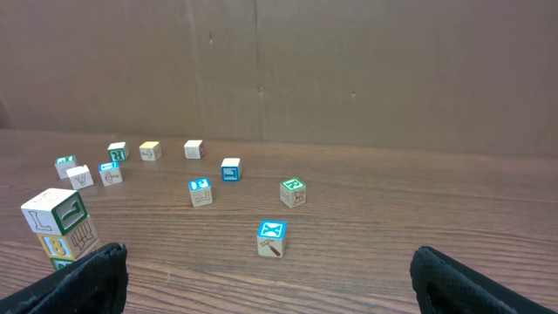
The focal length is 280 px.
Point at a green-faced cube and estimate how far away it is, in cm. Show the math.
Position in the image: (291, 187)
Opposite edges: (292, 178), (292, 207)
Size in the image = 207 - 178 = 29 px
Actual size: about 4.3 cm
Distance = focal length * actual size / size in the image = 280 * 4.3 / 29 = 41.5 cm
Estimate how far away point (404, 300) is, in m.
0.28
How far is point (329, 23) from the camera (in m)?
0.52
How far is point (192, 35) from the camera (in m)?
0.59
